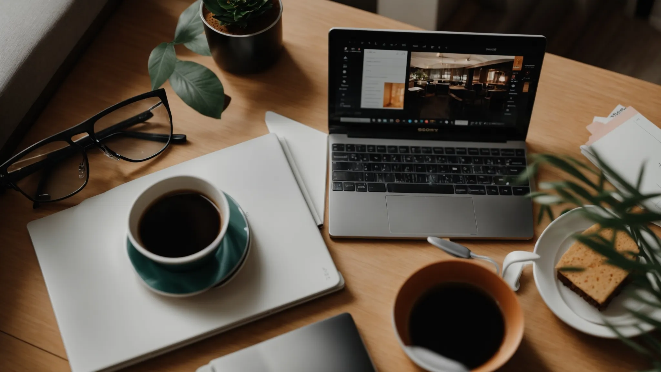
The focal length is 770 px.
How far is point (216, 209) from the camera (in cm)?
89.4
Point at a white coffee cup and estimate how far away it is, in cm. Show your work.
Location: (163, 191)
Edges: (135, 247), (220, 190)
Size in the image = sqrt((220 - 135)^2 + (247 - 190)^2) = 102 px
Actual size ≈ 11.5 cm
Distance = focal length * actual size / size in the image = 770 * 11.5 / 102 = 86.8 cm
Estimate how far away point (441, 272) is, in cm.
84.4
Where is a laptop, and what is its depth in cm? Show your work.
Location: (431, 134)
Edges: (391, 237), (466, 34)
Size in the image = sqrt((466 - 391)^2 + (237 - 34)^2) = 216 px
Actual size ≈ 27.1 cm
Distance = focal length * actual size / size in the image = 770 * 27.1 / 216 = 96.6 cm
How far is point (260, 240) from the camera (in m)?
0.931
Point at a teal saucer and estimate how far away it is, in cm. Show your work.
Location: (204, 272)
Edges: (147, 285), (249, 239)
Size in the image = sqrt((249 - 147)^2 + (285 - 239)^2) = 112 px
Actual size ≈ 12.9 cm
Distance = focal length * actual size / size in the image = 770 * 12.9 / 112 = 88.7 cm
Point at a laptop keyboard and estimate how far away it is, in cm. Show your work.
Location: (426, 169)
Edges: (331, 165), (521, 171)
Size in the image = sqrt((521 - 331)^2 + (171 - 165)^2) = 190 px
Actual size ≈ 24.3 cm
Distance = focal length * actual size / size in the image = 770 * 24.3 / 190 = 98.5 cm
